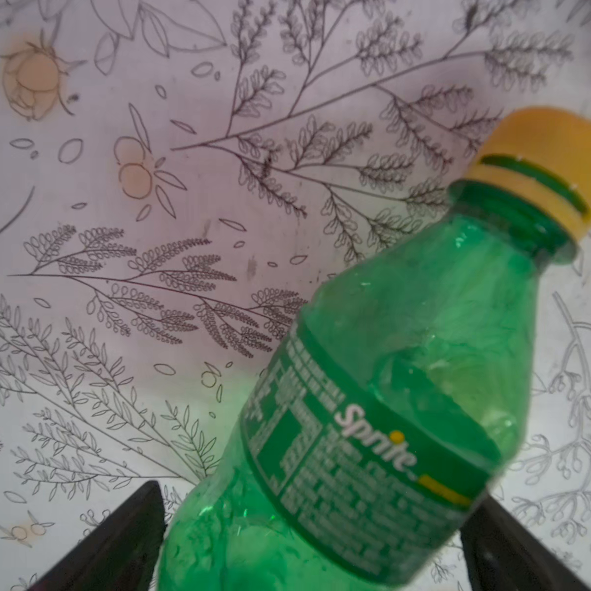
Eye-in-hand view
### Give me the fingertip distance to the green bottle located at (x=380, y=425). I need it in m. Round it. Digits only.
0.05

